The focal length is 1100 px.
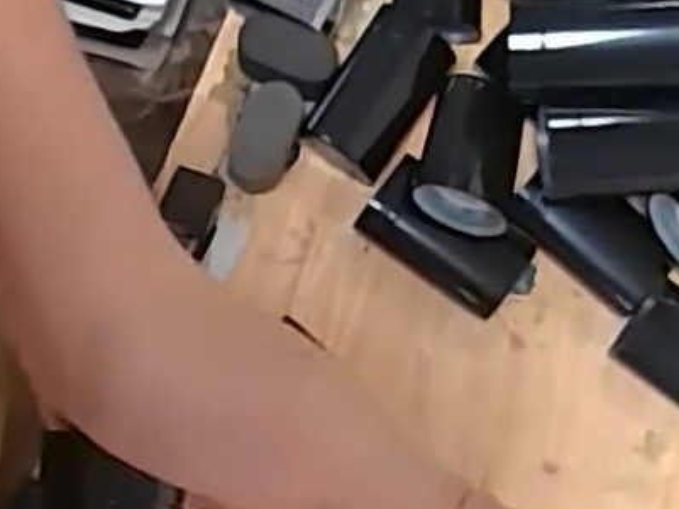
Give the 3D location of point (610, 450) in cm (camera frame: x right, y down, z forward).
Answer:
(9.4, 6.9, 39.4)

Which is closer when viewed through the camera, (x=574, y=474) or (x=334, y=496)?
(x=334, y=496)

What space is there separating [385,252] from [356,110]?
5.2 cm

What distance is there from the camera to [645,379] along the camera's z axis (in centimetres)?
39.9

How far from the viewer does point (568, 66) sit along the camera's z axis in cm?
38.9

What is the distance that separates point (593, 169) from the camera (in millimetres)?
384

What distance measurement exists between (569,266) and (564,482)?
3.01 inches

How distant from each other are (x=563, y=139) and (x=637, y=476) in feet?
0.392

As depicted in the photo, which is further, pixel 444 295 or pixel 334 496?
pixel 444 295

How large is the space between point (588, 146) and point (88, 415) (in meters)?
0.222

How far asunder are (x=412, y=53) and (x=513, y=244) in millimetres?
78

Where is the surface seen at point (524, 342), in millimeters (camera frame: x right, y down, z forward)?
(65, 31, 400)

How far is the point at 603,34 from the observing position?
389 millimetres

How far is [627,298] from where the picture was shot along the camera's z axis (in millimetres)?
402

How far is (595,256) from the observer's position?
0.401m

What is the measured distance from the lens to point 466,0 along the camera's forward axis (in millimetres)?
425

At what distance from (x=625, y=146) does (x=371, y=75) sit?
0.090 m

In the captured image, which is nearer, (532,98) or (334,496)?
(334,496)

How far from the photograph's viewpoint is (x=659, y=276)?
399 mm

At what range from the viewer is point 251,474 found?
21.3 centimetres

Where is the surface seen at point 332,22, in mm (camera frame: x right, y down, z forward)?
(-3, -84, 402)
